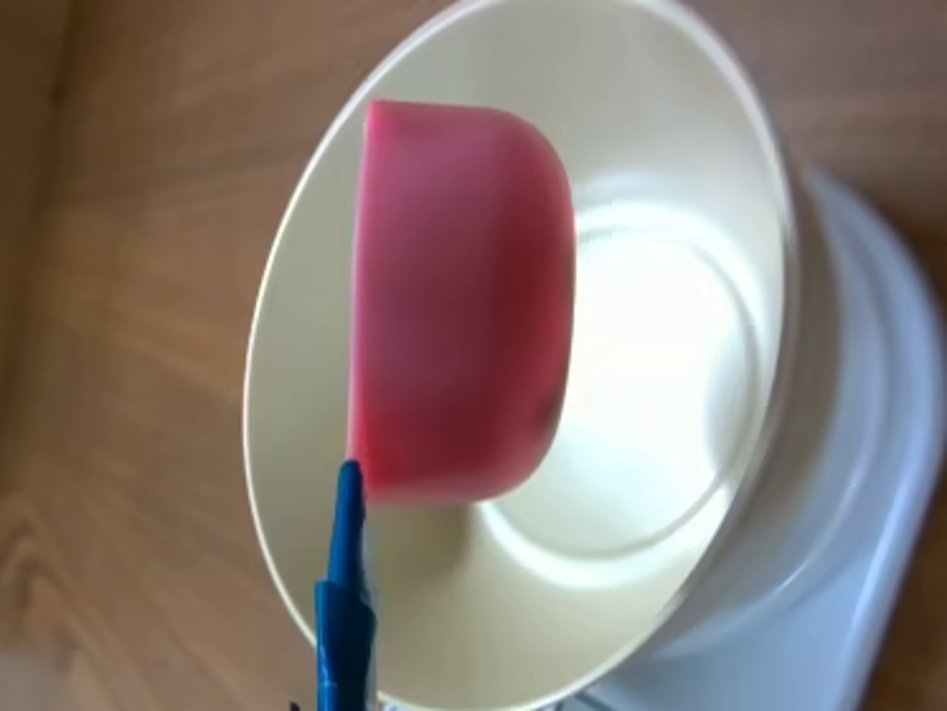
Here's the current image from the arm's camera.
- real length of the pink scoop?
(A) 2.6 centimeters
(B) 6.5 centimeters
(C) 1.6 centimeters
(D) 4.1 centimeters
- B
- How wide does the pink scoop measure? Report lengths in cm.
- 3.5 centimeters
